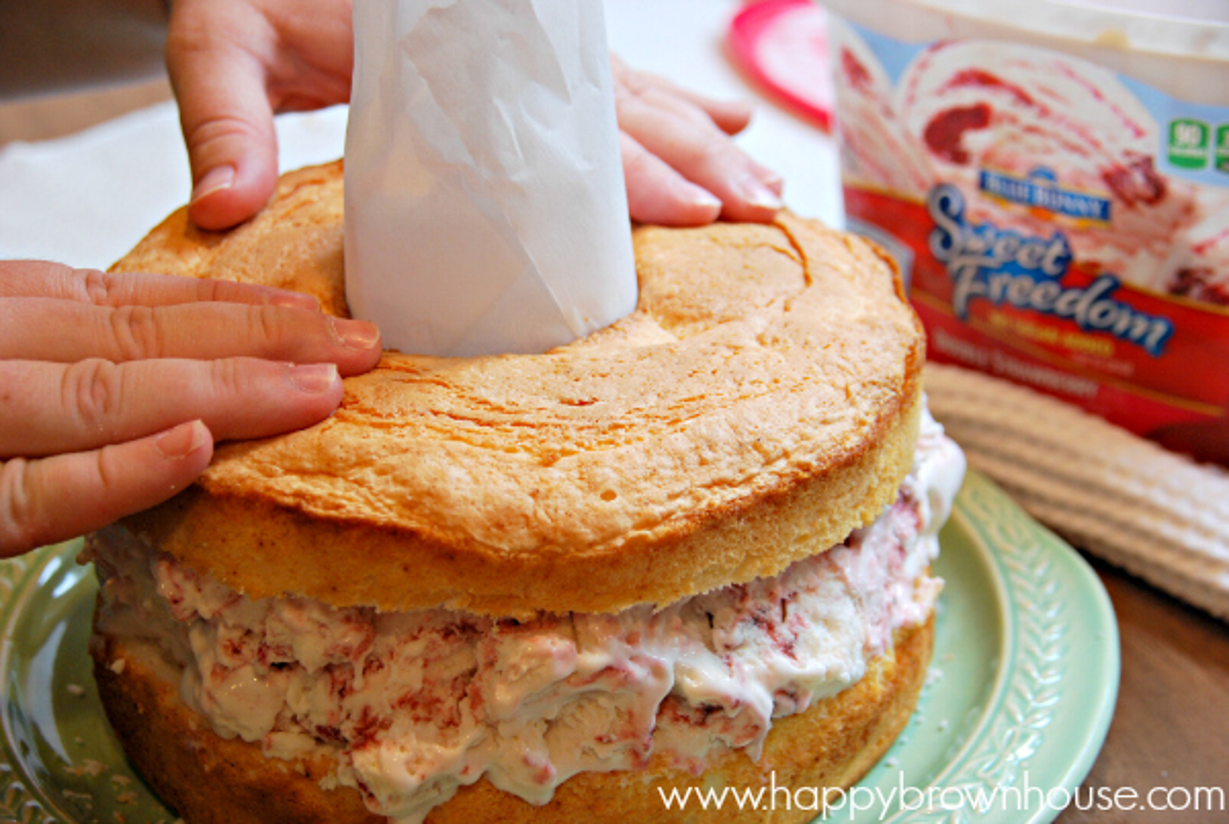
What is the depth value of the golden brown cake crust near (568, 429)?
411 millimeters
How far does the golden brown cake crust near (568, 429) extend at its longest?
210 millimeters
